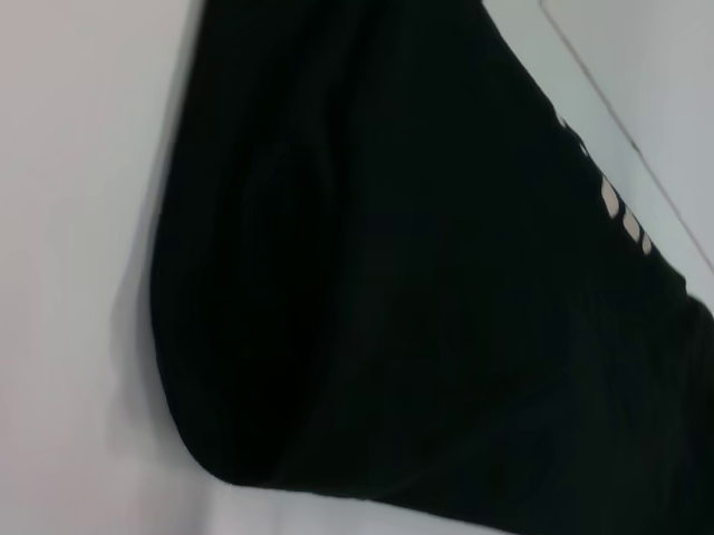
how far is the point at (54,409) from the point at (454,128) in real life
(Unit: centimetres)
21.8 centimetres or so.
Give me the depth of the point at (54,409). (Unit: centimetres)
Close to 15.8 centimetres.
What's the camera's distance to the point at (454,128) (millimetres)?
I'd estimate 314 millimetres.
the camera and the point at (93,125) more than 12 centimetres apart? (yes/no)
yes
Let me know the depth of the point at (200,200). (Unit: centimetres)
The camera is 19.5 centimetres from the point at (200,200).
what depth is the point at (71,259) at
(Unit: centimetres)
Close to 16.5 centimetres.
